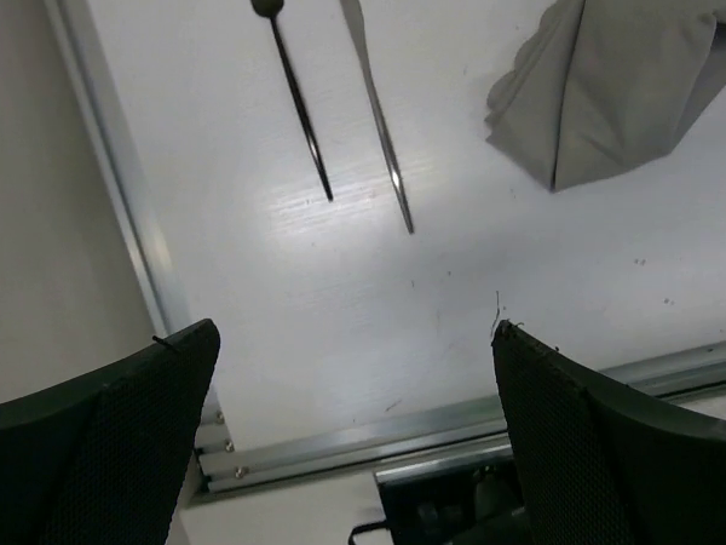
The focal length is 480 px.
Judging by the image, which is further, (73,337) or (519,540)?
(73,337)

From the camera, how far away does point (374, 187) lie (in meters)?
0.402

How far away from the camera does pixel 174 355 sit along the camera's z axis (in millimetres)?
121

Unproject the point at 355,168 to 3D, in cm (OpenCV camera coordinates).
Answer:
(-0.7, -8.7, 40.1)

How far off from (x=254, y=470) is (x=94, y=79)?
38.5 cm

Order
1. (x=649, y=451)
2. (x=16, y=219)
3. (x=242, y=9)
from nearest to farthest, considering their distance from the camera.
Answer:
(x=649, y=451) < (x=16, y=219) < (x=242, y=9)

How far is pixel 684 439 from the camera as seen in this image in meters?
0.059

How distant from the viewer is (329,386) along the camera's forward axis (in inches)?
16.98

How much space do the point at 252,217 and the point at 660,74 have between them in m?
0.333

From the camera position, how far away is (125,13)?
40.3cm

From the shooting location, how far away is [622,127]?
1.175 feet

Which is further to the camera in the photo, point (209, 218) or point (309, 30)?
point (209, 218)

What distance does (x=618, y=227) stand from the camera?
0.385 meters

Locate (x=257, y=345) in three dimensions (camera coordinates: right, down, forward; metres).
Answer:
(-0.096, 0.067, 0.433)

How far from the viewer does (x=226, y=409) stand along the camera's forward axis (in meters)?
0.445

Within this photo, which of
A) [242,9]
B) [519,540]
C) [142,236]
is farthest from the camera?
[142,236]

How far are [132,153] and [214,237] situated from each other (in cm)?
10.4

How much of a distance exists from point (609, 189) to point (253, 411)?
365mm

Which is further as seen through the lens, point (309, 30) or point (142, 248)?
point (142, 248)

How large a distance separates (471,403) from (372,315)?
119 mm

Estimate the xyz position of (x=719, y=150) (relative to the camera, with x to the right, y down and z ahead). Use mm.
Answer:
(282, -96, 368)

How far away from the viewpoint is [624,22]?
0.347 metres

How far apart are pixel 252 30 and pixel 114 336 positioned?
0.288 meters
